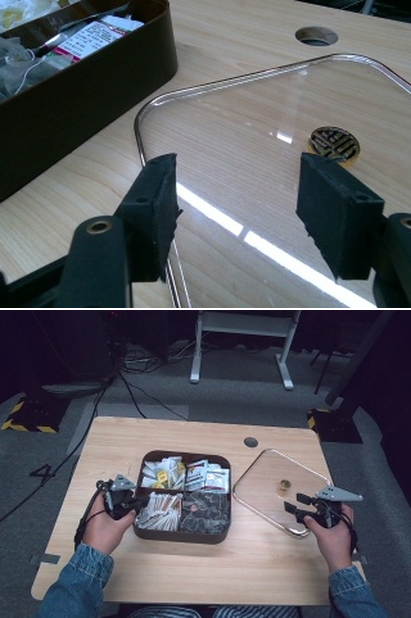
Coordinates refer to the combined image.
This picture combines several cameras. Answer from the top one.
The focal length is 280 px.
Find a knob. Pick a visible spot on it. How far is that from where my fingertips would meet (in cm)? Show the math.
Where the fingertips would meet: pixel (236, 170), depth ≈ 11.2 cm
Knob: pixel (334, 141), depth ≈ 18.4 cm
Forward = object depth - fingertip depth = 18.4 - 11.2 = 7.2 cm
Right of the fingertips ≈ 7.1 cm
Down from the fingertips ≈ -1.4 cm
Total distance = √(forward² + right² + down²) = √(7.2² + 7.1² + (-1.4)²) = 10.2 cm
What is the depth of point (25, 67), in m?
0.212
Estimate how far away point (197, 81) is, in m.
0.286
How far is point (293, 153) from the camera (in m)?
0.217
